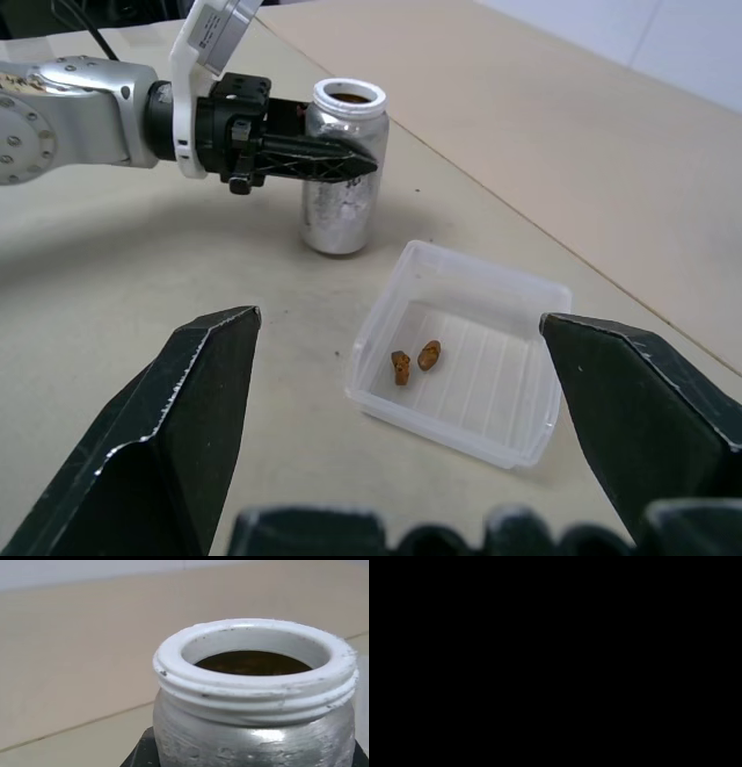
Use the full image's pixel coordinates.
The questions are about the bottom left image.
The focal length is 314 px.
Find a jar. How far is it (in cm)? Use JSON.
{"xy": [252, 756], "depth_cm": 5.5}
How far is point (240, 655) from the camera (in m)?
0.075
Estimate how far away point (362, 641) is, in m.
0.336
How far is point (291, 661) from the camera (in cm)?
7.2
